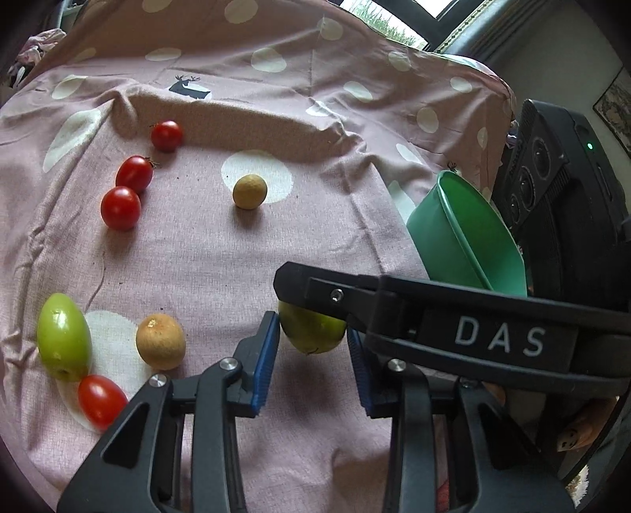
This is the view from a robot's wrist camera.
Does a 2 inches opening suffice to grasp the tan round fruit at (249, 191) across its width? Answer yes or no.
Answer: Yes.
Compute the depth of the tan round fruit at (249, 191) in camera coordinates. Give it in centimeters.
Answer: It's roughly 16.2 centimeters from the lens.
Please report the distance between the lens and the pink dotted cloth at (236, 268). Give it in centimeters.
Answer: The pink dotted cloth at (236, 268) sits about 14.8 centimeters away.
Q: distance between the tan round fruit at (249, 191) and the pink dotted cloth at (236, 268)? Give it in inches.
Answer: Best guess: 2.2 inches.
